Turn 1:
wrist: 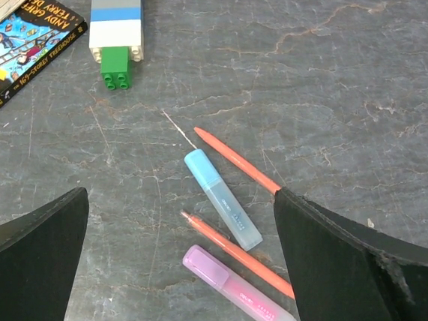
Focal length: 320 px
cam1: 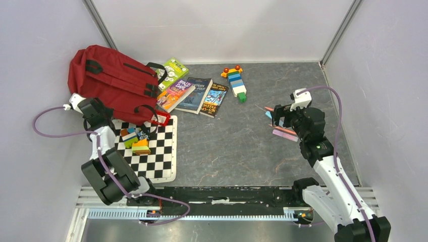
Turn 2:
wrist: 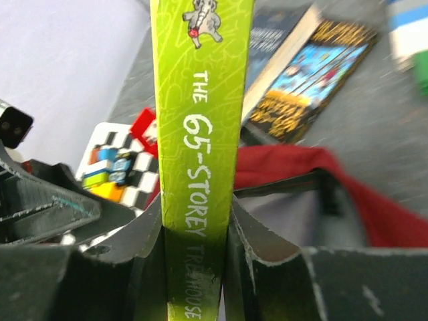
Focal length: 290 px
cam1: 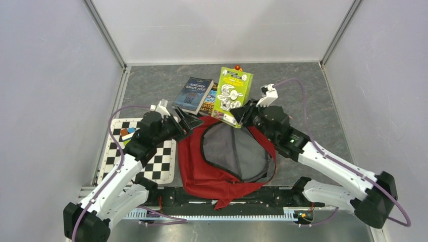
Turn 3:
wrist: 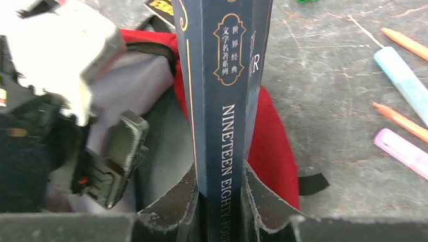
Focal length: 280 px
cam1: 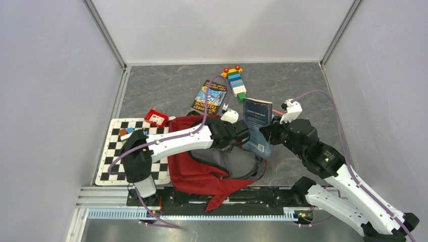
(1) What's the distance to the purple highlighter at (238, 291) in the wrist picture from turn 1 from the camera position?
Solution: About 30.7 cm
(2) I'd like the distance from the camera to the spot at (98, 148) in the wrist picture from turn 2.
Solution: About 63.9 cm
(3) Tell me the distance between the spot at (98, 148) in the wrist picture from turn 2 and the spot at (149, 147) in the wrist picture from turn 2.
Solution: About 15.5 cm
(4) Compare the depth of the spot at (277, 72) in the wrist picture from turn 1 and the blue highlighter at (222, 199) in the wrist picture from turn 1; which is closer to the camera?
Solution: The blue highlighter at (222, 199) in the wrist picture from turn 1
